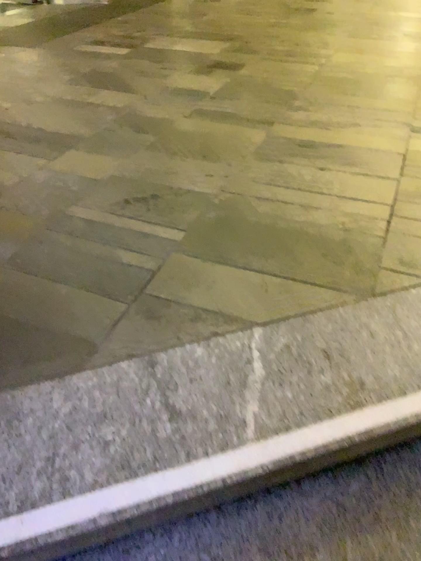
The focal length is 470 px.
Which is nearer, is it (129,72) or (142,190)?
(142,190)

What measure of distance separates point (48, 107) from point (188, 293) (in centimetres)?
175

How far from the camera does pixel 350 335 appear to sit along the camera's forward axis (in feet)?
3.85

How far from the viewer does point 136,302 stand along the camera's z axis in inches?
50.6

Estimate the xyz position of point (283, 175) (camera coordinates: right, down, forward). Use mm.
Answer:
(289, -391, 1850)

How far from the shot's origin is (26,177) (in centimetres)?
189

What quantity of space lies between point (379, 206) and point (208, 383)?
981mm

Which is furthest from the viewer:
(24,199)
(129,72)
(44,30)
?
(44,30)

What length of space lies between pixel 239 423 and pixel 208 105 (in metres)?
1.96

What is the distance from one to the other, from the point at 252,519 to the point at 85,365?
0.50 metres

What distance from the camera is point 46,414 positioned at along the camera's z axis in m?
1.01

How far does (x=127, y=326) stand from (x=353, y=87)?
7.28 feet

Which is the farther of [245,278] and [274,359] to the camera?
[245,278]

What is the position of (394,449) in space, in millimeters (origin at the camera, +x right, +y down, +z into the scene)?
(431, 407, 1092)

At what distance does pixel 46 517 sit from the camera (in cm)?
84

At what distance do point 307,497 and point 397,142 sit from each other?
1665mm

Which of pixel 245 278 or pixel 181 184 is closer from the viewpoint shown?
pixel 245 278

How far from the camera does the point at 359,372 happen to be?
3.54 feet

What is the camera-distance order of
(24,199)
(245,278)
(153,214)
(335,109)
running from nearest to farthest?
(245,278), (153,214), (24,199), (335,109)

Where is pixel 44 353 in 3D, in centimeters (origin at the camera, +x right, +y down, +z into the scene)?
(-40, 19, 114)

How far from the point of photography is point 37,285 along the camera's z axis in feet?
4.42

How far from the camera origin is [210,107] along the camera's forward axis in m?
2.49

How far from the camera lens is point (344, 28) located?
13.1 ft
